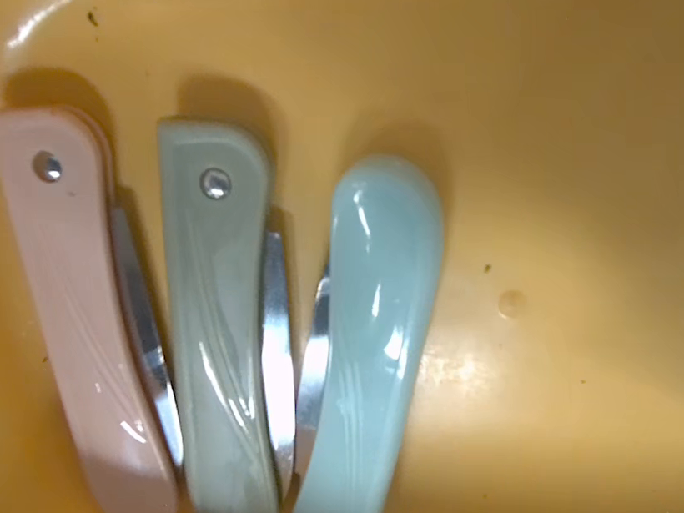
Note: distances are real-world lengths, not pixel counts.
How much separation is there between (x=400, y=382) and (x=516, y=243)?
37 mm

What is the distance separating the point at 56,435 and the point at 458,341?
0.344ft

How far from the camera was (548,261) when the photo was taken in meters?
0.116

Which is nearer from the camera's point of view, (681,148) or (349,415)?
(681,148)

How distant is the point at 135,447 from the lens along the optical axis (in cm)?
14.3

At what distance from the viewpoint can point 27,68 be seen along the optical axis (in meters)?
0.121

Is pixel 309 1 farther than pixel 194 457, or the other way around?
pixel 194 457

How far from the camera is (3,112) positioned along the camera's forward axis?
11.9cm

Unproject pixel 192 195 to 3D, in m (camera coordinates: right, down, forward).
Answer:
(-0.030, -0.011, 0.116)

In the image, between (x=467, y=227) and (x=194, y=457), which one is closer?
(x=467, y=227)

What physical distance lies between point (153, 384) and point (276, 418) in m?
0.031

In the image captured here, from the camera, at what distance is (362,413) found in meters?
0.126

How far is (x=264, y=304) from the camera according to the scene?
0.126 metres

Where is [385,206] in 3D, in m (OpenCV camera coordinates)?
(0.009, -0.009, 0.110)

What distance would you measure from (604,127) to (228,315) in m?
0.084

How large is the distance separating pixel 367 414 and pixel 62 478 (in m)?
0.083

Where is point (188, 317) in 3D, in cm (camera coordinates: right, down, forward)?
(-3.3, 1.3, 12.5)

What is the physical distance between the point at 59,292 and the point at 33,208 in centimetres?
1.8

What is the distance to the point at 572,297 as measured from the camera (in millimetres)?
117

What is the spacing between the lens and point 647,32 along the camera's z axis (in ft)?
0.326

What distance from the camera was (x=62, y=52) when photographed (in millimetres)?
119
